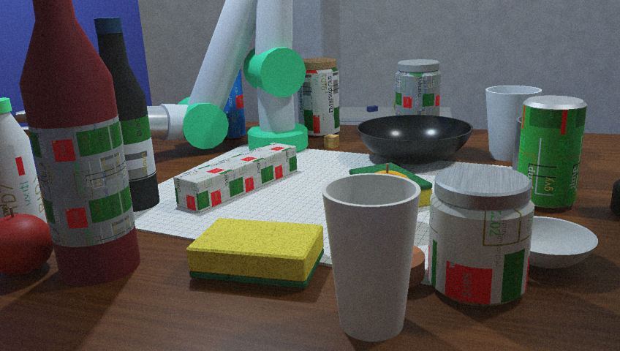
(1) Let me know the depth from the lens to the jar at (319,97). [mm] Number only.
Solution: 960
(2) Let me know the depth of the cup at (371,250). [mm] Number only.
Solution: 368
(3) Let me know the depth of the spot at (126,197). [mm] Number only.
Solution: 505
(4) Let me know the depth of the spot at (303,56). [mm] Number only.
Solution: 2395
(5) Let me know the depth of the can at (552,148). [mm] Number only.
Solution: 591
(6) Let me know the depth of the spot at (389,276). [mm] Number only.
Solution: 378
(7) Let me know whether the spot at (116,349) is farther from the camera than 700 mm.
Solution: no
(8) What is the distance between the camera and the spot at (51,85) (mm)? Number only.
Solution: 439
